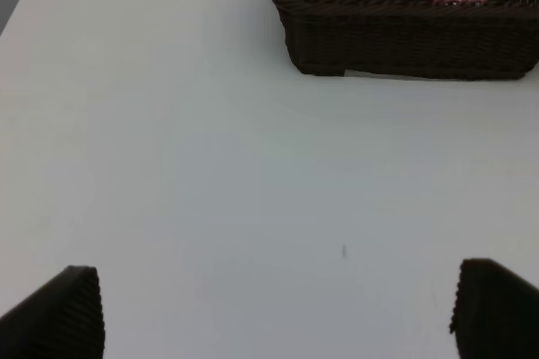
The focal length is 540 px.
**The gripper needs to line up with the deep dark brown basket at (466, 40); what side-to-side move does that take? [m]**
Looks like 0.180 m right.

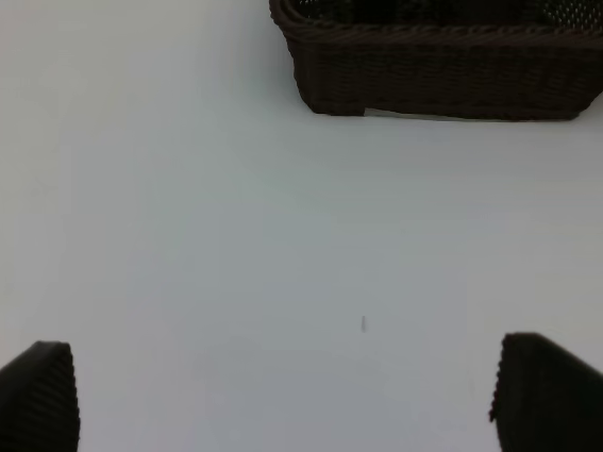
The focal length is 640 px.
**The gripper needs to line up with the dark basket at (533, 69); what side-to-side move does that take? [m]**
Looks like 0.195 m right.

